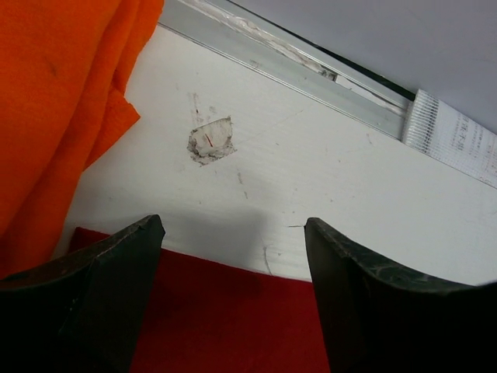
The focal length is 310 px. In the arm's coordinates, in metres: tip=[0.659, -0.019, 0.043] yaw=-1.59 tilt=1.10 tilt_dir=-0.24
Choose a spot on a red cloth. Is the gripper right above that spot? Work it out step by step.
Red cloth: at (218, 318)
Spot straight below the gripper: (220, 225)
Offset right in the image ≈ 0.001 m
Offset up in the image ≈ -0.048 m
Image right, in the arm's axes = (cos(yaw), sin(yaw)) = (cos(-1.59), sin(-1.59)) = (-0.019, -1.000)
Image up, in the arm's axes = (-sin(yaw), cos(yaw)) = (1.000, -0.019)
Move = offset right · image right + offset up · image up = 0.001 · (-0.019, -1.000) + (-0.048) · (1.000, -0.019) = (-0.048, 0.000) m
New position = tip + move = (0.659, -0.019) + (-0.048, 0.000) = (0.611, -0.019) m
Distance to move = √((-0.048)² + 0.000²) = 0.048 m
Lined up (within 0.02 m)? 0.048 ≥ 0.02, so no
